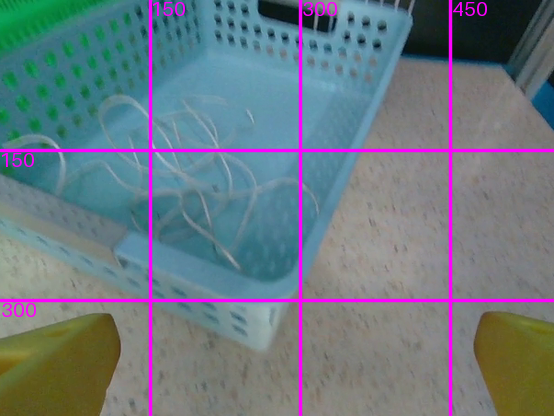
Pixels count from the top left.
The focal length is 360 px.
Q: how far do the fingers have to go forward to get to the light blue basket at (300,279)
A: About 3.0 centimetres.
